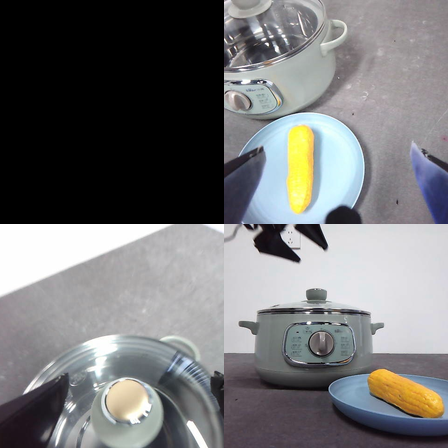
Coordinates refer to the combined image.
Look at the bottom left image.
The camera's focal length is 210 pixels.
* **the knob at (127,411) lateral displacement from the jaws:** left 0.012 metres
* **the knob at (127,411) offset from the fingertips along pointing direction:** 0.038 metres
